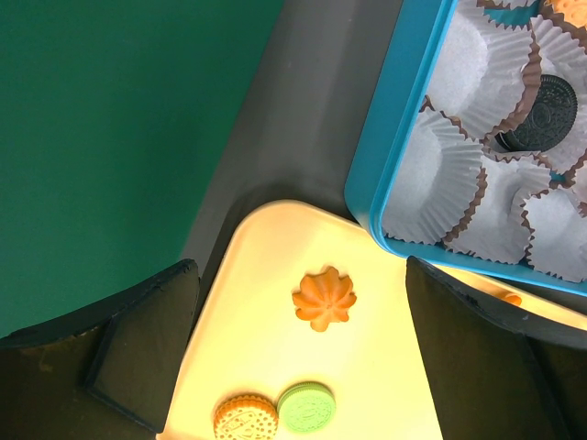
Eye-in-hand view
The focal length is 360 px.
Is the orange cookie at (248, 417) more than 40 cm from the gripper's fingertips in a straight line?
no
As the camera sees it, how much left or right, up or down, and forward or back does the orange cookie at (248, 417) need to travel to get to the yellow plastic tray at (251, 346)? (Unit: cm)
right 0.4 cm / up 5.7 cm / back 1.0 cm
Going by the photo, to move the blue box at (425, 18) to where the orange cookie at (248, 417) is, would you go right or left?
left
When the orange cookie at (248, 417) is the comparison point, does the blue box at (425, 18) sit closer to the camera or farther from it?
closer
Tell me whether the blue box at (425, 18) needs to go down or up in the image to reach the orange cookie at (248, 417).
down
